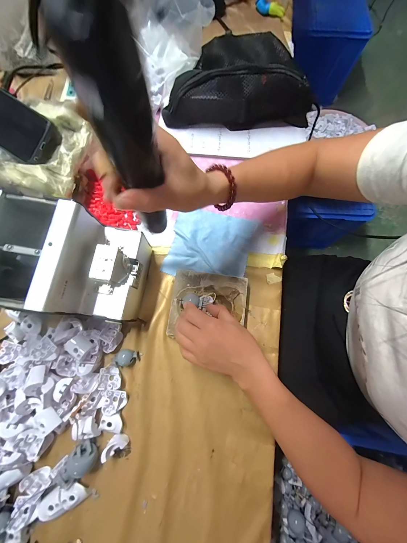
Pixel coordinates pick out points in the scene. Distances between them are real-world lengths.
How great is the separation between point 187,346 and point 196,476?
7.91 inches

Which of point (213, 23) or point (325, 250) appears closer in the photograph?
point (213, 23)

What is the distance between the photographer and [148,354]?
34.0cm

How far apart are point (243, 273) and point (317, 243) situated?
0.918 meters

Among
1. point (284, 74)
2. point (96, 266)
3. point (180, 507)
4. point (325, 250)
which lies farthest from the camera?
point (325, 250)

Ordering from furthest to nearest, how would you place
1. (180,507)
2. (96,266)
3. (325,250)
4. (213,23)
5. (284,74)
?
(325,250) → (213,23) → (284,74) → (180,507) → (96,266)

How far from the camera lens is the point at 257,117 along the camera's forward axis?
41.2cm

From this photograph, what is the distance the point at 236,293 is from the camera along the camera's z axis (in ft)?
1.119

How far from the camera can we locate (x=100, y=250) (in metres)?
0.274

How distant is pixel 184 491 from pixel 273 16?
3.238ft

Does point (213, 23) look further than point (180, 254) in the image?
Yes

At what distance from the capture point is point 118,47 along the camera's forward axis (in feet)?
0.325

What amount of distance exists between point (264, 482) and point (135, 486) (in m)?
0.188

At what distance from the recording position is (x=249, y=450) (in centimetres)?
32.5

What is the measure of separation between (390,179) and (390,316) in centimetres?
14.0

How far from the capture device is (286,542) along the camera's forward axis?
1.580 feet

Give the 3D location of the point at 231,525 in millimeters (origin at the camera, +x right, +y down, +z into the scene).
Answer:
(41, 361, 309)

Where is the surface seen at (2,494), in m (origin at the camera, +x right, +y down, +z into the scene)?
(-0.267, 0.297, 0.289)

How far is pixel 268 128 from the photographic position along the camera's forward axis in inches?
17.01

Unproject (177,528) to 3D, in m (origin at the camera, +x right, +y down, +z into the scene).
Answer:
(-0.035, 0.353, 0.298)

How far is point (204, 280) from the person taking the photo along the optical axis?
13.62 inches

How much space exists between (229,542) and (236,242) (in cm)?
43.8
